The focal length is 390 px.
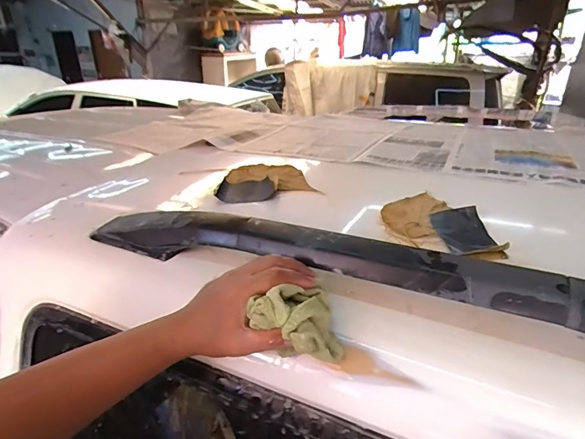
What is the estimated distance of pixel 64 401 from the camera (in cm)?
37.5

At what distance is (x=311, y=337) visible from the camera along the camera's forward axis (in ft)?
1.169

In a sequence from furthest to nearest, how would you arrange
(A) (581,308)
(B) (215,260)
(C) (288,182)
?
(C) (288,182) > (B) (215,260) > (A) (581,308)

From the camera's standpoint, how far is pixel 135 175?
1011 mm

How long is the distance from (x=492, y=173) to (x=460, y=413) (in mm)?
510

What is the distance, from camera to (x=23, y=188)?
0.881m

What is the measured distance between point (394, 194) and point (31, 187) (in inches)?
30.52

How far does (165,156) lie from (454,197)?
742 mm

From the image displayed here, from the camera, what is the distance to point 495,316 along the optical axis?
0.406 meters

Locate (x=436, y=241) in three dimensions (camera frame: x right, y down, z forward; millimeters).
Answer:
(192, 30, 522)

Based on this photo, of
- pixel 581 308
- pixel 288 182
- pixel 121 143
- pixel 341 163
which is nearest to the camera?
pixel 581 308

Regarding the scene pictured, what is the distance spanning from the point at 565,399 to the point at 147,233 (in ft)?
1.665

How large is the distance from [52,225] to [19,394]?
0.371 meters

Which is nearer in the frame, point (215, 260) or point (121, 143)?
point (215, 260)

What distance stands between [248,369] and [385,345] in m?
0.148

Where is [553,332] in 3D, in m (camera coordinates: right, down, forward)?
(0.254, 0.110, 0.381)

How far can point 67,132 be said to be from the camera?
1.368m

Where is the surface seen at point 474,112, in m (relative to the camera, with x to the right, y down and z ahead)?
(0.603, -0.357, 1.296)

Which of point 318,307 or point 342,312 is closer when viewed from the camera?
point 318,307

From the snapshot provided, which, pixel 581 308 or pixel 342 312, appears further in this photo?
pixel 342 312

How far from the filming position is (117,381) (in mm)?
392

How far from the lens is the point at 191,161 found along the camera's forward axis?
100.0 centimetres

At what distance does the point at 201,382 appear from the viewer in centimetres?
45.2
